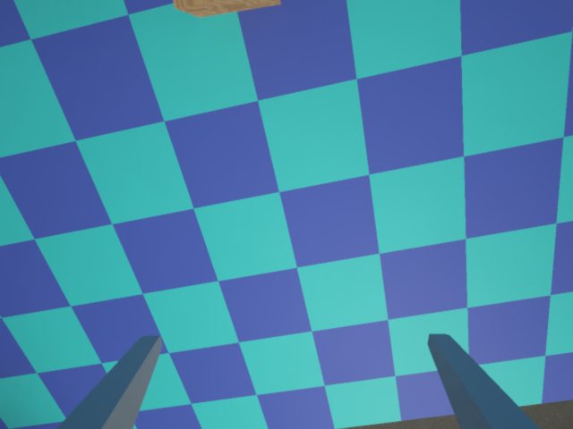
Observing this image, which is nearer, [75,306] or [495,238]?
[495,238]

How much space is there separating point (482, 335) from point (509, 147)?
12.3cm

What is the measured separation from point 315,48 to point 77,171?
0.140 metres

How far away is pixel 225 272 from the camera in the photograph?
222 mm

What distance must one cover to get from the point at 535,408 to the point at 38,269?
1815 millimetres

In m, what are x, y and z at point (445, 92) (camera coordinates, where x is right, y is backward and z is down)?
(0.077, -0.179, -0.059)

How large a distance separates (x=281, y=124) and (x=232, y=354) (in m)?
0.156

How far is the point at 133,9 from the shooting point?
6.60 inches

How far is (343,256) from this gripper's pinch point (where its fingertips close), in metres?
0.102

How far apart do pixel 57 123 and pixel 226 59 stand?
9.4 centimetres

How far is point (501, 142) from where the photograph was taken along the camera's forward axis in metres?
0.188

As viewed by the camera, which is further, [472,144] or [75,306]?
[75,306]

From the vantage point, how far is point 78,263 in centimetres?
22.2

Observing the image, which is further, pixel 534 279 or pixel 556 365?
pixel 556 365

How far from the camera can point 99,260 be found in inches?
8.70

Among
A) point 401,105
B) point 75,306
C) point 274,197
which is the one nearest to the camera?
point 401,105

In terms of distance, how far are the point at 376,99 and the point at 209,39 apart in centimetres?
8.4

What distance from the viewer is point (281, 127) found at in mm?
187

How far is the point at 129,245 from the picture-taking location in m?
0.216

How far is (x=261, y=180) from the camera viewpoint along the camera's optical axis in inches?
7.82

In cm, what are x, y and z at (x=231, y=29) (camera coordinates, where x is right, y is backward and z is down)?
(-2.5, -17.0, -8.5)

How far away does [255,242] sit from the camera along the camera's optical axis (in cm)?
21.4

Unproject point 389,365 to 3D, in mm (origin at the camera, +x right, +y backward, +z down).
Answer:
(69, -249, 102)

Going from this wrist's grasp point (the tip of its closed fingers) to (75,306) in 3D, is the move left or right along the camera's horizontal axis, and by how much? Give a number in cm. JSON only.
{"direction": "left", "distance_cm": 13.6}

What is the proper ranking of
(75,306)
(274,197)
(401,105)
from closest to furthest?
(401,105)
(274,197)
(75,306)

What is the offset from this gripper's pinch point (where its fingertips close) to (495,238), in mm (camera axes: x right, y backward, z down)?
(116, -89, -27)

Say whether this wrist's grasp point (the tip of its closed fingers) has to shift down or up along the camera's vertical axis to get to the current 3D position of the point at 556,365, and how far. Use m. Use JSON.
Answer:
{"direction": "down", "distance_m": 0.060}
